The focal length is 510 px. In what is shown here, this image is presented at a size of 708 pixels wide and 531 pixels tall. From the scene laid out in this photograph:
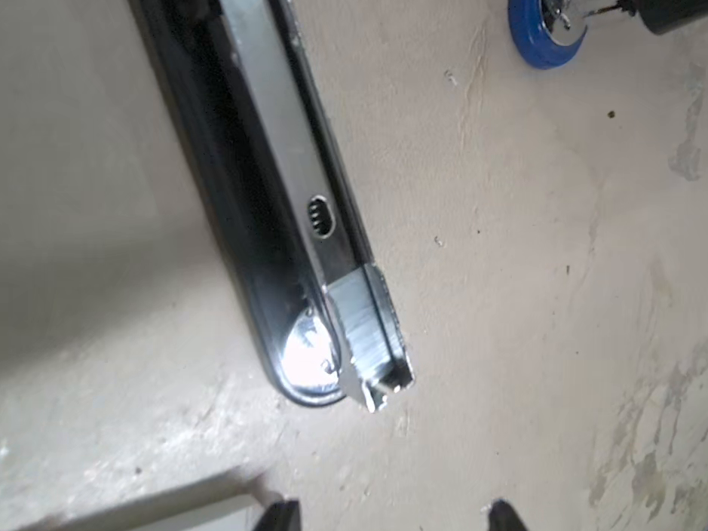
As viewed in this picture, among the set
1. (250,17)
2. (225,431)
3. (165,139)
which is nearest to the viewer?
(250,17)

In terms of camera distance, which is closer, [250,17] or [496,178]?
[250,17]

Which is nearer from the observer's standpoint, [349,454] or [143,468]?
[143,468]

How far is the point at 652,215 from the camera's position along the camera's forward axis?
24.6 cm

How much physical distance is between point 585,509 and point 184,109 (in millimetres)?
260

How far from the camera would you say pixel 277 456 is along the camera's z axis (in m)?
0.164

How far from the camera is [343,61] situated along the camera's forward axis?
0.150 metres

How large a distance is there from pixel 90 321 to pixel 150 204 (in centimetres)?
3.0

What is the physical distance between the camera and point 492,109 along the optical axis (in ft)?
0.599

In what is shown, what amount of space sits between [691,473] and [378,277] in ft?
1.009

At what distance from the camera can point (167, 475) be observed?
0.484ft

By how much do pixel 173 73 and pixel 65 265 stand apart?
50 millimetres

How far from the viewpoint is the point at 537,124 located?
0.195 meters

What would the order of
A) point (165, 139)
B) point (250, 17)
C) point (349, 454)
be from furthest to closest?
1. point (349, 454)
2. point (165, 139)
3. point (250, 17)

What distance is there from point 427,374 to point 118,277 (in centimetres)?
10.9

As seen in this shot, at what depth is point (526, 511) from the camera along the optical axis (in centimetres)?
23.4

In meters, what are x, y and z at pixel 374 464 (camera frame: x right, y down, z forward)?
(0.008, 0.066, 0.184)

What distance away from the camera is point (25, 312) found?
4.85 inches

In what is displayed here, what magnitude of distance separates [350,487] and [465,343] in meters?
0.064

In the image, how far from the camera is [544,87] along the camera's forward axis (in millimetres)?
194

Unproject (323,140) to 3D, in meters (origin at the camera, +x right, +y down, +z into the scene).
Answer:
(-0.007, -0.028, 0.119)

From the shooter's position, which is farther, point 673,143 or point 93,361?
point 673,143

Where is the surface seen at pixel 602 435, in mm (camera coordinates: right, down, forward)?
(128, 82, 256)
